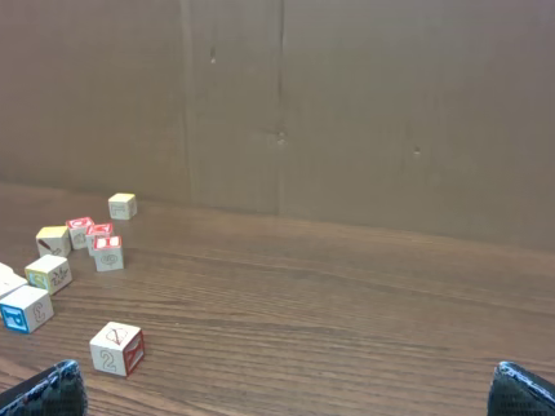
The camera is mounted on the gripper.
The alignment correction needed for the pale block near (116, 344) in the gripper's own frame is 136 mm to the left and 151 mm down.
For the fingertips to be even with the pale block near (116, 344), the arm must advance 194 mm.
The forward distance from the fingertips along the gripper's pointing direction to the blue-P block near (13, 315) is 241 mm.
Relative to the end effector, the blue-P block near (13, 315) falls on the left.
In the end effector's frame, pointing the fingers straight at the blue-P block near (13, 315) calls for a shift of 250 mm to the left and 158 mm down.
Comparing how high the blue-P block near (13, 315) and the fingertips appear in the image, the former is higher.
